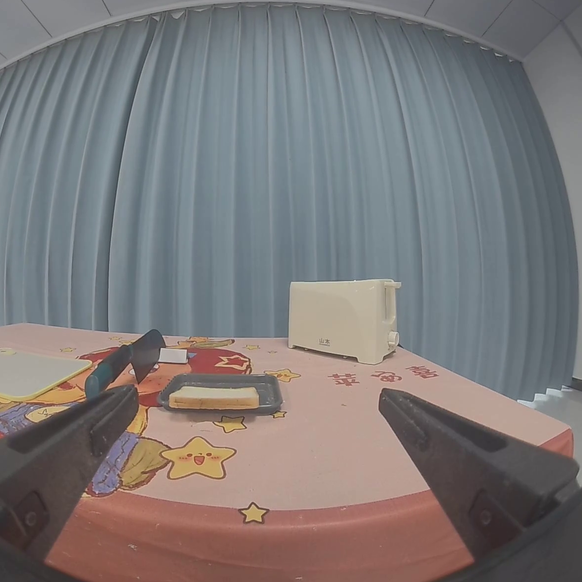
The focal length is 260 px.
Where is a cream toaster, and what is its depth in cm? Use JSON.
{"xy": [348, 319], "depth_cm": 47.4}
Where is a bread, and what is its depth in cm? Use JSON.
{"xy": [189, 398], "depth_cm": 25.3}
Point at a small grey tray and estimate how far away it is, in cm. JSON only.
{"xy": [268, 390], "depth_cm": 34.0}
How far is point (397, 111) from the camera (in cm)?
126.5
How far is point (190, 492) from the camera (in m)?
0.147
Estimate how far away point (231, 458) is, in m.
0.194
